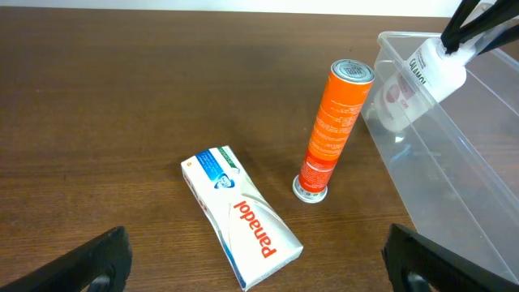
The flat white-and-blue cardboard box at (244, 219), compared to the orange cylindrical tube, appears on the left side in the image.
Looking at the image, the flat white-and-blue cardboard box at (244, 219) is positioned relative to the orange cylindrical tube in this vertical direction: down.
